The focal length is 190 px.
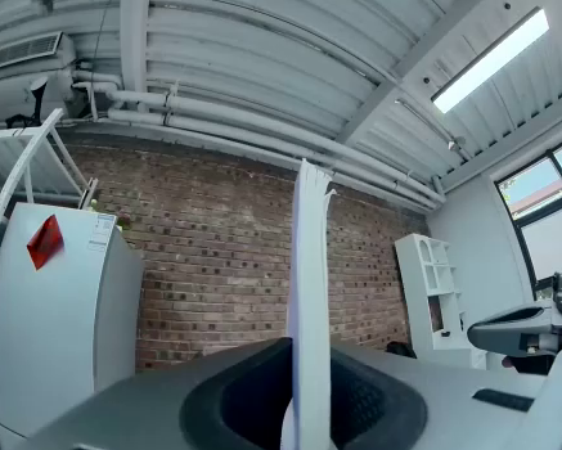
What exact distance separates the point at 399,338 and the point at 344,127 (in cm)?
218.4

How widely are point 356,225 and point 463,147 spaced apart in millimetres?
1866

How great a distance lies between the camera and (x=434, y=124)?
1.616 metres

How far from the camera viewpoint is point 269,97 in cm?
155.4

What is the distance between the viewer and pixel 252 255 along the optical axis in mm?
1364

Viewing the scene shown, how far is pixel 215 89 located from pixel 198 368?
192.2 centimetres

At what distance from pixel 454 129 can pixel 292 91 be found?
1.855m

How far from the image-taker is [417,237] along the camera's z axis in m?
1.730

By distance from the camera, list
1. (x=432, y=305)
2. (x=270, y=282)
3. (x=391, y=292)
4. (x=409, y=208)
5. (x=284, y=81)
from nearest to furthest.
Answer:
(x=270, y=282) → (x=284, y=81) → (x=391, y=292) → (x=432, y=305) → (x=409, y=208)

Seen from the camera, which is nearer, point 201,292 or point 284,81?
point 201,292

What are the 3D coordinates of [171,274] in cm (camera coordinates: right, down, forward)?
(-68.3, 29.5, 111.7)

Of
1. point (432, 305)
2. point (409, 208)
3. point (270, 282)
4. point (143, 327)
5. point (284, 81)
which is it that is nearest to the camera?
point (143, 327)

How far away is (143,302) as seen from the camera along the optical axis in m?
0.986

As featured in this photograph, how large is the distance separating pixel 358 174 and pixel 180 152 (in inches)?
64.09

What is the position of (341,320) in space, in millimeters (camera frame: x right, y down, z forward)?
(471, 762, 1381)

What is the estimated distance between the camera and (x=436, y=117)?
1537 mm

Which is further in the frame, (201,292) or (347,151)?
(347,151)

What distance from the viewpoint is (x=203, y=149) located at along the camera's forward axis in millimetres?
1594

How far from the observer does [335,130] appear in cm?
185.3

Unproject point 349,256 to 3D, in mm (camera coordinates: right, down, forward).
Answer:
(620, 285, 1683)

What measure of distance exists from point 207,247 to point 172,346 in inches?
25.65

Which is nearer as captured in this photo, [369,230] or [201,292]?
[201,292]

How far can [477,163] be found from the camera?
1.861 meters
